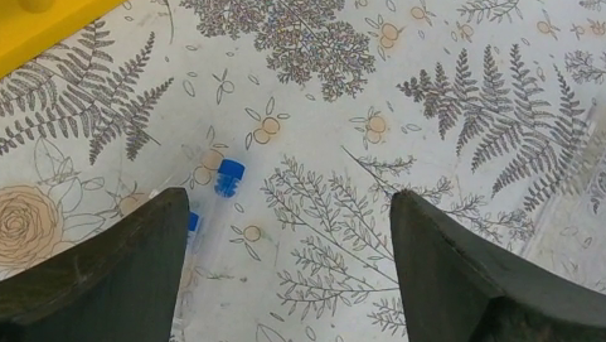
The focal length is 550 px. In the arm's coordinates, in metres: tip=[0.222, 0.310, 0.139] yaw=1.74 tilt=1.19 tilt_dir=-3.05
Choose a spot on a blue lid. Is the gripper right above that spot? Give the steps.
Blue lid: pixel (232, 168)
Going straight down, the gripper lands at: (242, 253)
Offset right in the picture ≈ -0.007 m
Offset up in the picture ≈ 0.041 m
Picture right, in the arm's axes = (cos(yaw), sin(yaw)) = (cos(1.74), sin(1.74)) = (-0.168, 0.986)
Picture up, in the arm's axes = (-sin(yaw), cos(yaw)) = (-0.986, -0.168)
Move = offset right × picture right + offset up × picture up = -0.007 × (-0.168, 0.986) + 0.041 × (-0.986, -0.168) = (-0.039, -0.014) m
Goal = tip + move = (0.222, 0.310) + (-0.039, -0.014) = (0.183, 0.296) m
Distance to move = √((-0.039)² + (-0.014)²) = 0.041 m
Lined up (within 0.02 m)? 0.041 ≥ 0.02, so no
